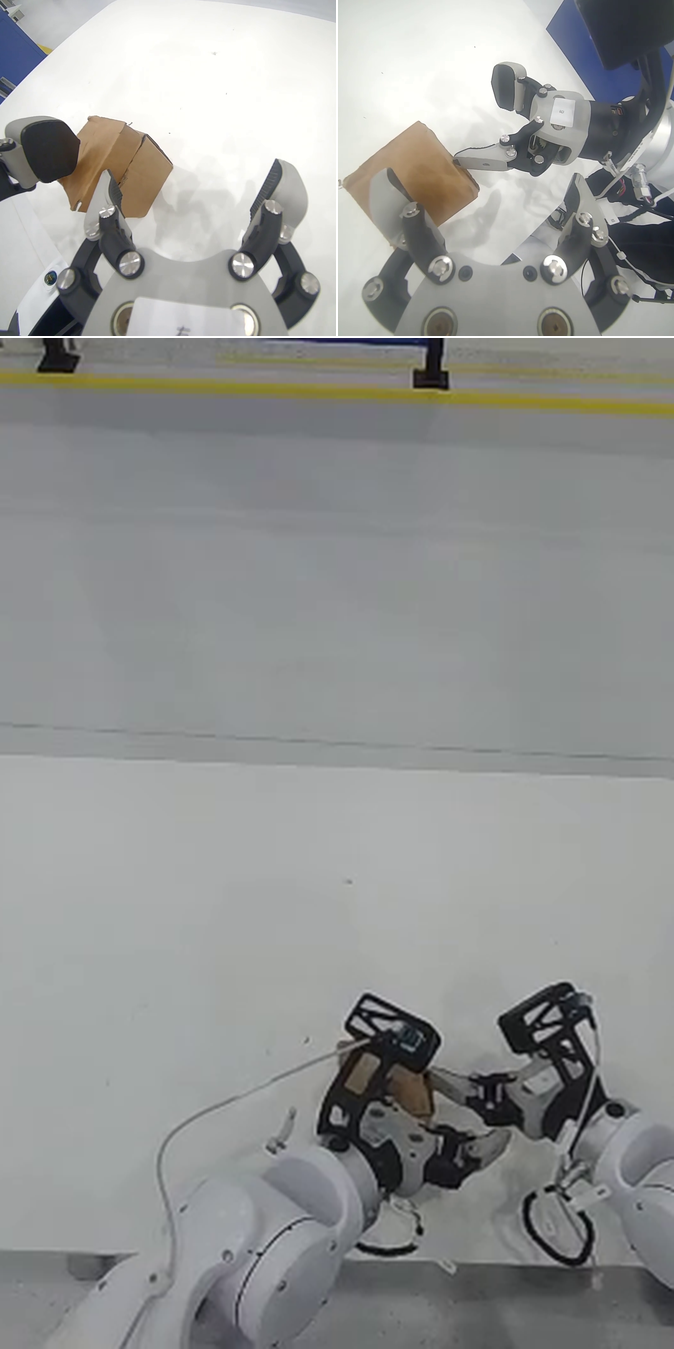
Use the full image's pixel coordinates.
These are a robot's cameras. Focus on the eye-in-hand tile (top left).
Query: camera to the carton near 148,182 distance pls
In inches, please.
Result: 6.7 in
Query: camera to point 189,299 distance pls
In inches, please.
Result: 2.0 in
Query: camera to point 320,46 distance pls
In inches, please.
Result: 8.2 in
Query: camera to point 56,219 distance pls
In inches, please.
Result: 9.8 in
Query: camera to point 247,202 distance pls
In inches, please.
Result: 6.8 in
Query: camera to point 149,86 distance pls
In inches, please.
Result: 11.4 in
